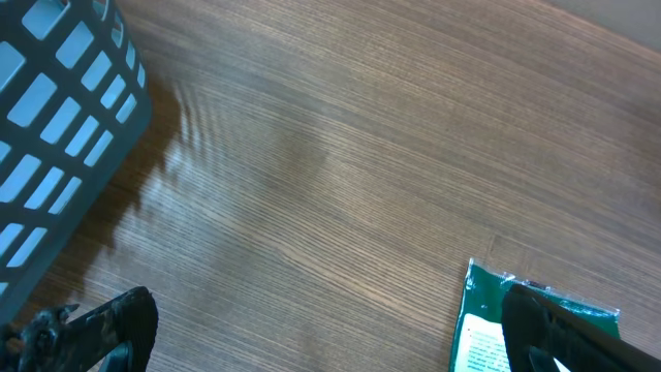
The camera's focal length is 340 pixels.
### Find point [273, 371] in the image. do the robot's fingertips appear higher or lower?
higher

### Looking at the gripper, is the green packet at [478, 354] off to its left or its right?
right

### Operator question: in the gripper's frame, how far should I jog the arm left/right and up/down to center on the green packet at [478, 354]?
right: 0.11 m; down: 0.16 m

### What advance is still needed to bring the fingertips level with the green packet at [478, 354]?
0.10 m

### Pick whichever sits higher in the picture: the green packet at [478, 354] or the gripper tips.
the gripper tips

